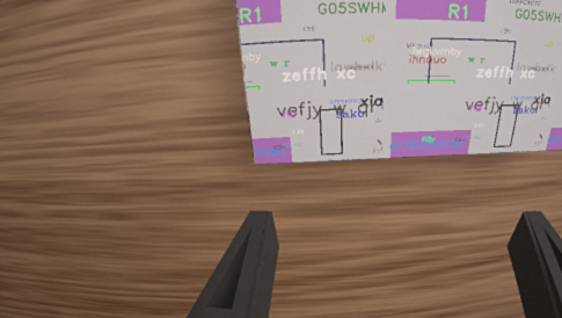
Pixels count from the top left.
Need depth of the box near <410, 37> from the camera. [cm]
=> 13.9 centimeters or so.
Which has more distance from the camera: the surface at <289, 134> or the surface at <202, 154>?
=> The surface at <202, 154>, by depth.
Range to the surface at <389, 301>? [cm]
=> About 27.6 centimeters.
